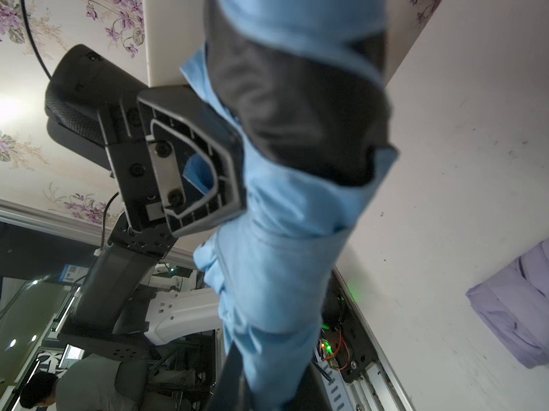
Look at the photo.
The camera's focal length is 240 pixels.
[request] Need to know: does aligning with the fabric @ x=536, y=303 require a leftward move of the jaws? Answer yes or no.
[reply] No.
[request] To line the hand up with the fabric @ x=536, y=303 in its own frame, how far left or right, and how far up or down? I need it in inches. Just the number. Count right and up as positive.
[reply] [9.3, -3.2]
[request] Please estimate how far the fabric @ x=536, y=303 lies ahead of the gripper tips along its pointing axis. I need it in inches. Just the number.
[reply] 3.4
